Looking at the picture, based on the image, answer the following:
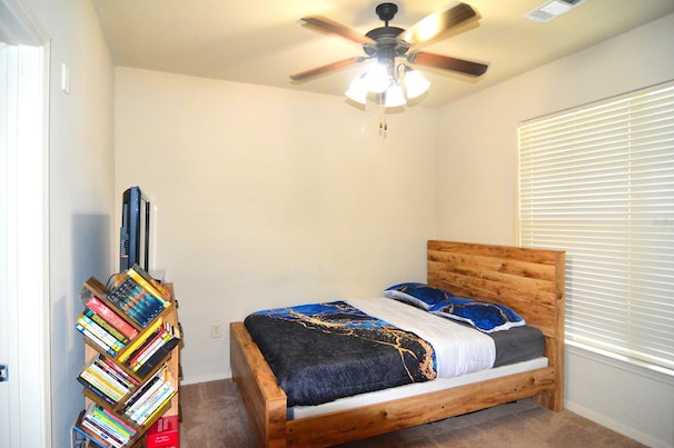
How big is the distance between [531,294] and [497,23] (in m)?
1.95

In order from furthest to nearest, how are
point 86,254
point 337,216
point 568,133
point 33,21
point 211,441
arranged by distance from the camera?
point 337,216 > point 568,133 > point 211,441 > point 86,254 > point 33,21

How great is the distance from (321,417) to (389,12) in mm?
2274

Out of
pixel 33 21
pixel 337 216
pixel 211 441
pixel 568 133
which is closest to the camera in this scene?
pixel 33 21

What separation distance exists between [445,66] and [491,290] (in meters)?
2.01

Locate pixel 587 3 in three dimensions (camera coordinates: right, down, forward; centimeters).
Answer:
(141, -124, 209)

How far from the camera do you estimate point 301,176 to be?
356 cm

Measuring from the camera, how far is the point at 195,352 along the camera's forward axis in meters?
3.19

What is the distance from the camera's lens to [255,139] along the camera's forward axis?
133 inches

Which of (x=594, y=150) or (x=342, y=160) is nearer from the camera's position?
(x=594, y=150)

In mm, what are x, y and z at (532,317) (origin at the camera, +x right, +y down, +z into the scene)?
(1506, 720, 2877)

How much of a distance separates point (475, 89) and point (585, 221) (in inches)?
61.4

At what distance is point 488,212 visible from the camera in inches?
138

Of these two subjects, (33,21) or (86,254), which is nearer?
(33,21)

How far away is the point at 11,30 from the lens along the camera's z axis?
3.82ft

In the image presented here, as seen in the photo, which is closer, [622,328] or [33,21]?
[33,21]

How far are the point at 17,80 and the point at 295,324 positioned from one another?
2.14m

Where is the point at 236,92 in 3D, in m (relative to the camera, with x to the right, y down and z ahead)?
(-0.90, -1.17, 3.31)

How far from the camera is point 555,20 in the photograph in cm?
226

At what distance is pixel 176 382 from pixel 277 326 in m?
0.98

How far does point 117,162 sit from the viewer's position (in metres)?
2.97

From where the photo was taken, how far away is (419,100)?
3.80 metres

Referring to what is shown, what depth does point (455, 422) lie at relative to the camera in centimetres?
256
